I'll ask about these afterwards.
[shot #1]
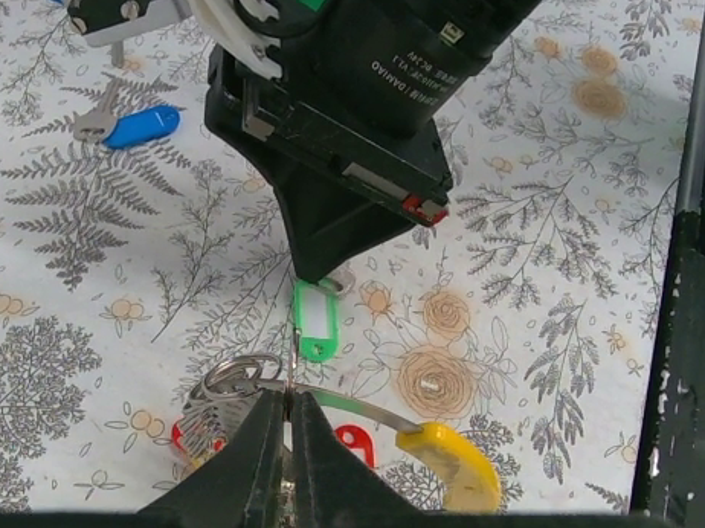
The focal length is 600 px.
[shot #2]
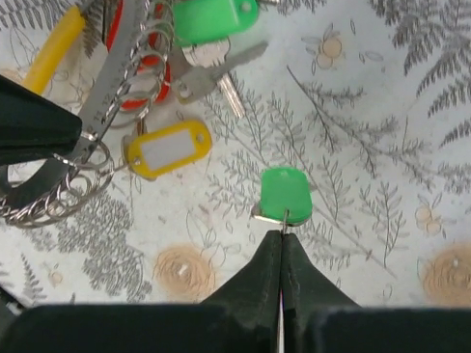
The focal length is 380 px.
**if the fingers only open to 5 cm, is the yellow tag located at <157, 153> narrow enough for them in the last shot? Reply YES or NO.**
YES

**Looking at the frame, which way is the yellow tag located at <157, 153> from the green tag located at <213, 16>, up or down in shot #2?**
Down

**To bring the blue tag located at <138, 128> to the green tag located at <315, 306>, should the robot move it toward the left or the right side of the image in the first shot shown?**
Right

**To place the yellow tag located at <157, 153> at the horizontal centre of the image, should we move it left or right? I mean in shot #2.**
Right

